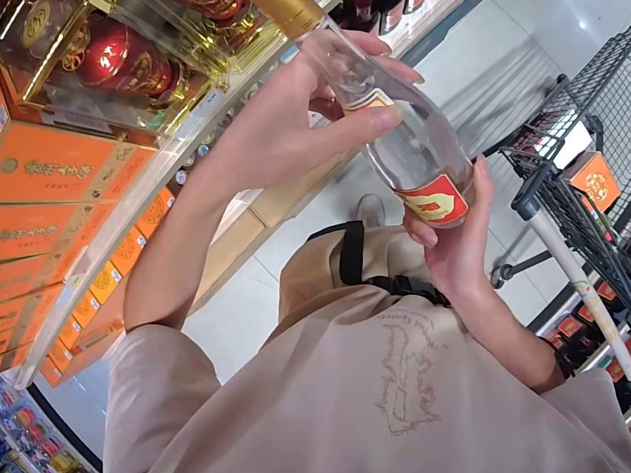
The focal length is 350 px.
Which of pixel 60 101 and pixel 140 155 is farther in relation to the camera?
pixel 140 155

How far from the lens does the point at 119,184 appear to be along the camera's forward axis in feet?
1.589

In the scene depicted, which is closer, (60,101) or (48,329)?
(60,101)

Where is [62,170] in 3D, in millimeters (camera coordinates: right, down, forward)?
(-316, -73, 351)

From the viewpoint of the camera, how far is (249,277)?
1.509 metres

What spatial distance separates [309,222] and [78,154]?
3.601ft

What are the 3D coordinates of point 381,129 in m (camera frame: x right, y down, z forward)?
(0.042, -0.066, 0.210)

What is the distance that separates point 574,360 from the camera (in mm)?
1051

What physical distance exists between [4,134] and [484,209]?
468 millimetres

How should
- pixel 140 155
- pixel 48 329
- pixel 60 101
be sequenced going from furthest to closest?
pixel 48 329, pixel 140 155, pixel 60 101

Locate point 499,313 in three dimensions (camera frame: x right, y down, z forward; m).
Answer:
(0.190, 0.084, 0.324)

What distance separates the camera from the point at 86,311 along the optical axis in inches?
29.86

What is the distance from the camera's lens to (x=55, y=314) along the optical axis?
577 mm

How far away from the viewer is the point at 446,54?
1249 mm

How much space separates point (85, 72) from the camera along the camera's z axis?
299 mm

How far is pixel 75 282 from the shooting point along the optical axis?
0.530m

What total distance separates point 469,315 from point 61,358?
1070 mm

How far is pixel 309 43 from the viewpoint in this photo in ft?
0.668

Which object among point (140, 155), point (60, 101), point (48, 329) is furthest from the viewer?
point (48, 329)

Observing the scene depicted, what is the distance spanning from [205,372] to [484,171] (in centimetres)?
33.5

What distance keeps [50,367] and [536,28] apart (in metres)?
2.298

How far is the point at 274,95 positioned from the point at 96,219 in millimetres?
451
